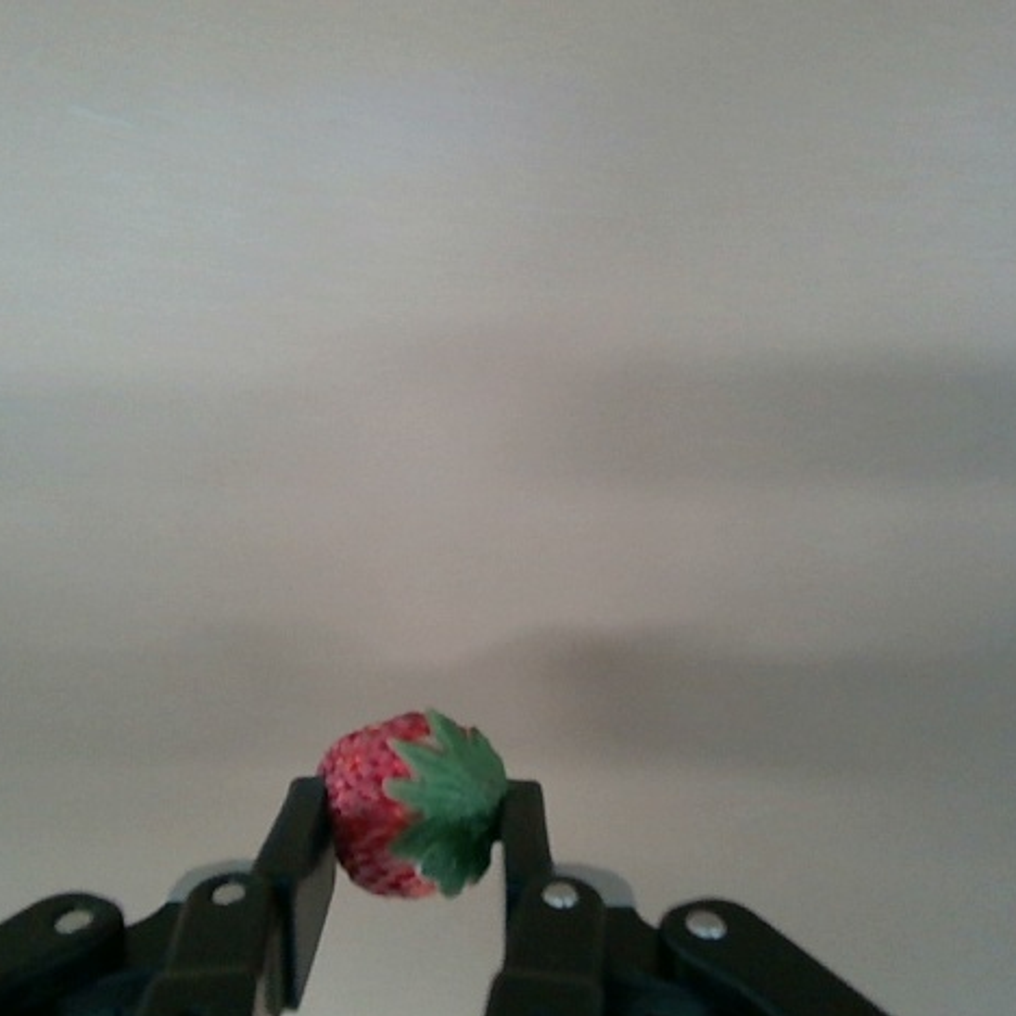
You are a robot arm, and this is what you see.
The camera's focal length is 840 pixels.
1. Width across the strawberry at x=415, y=780, please. Report lengths in mm. Answer in JSON.
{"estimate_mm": 31}
